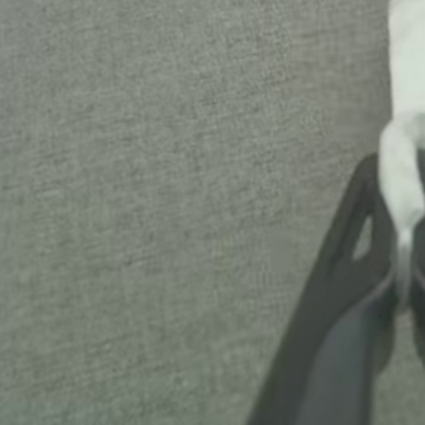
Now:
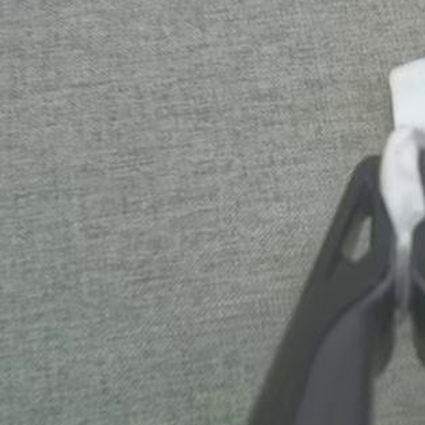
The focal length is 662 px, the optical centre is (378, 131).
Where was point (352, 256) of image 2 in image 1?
on the gripper
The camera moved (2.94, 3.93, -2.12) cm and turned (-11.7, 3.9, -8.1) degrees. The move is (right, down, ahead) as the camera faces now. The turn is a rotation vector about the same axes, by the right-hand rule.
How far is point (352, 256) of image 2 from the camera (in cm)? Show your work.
Same point in image 1: it moves with the camera, so can't triangulate
Depth: about 8.5 cm
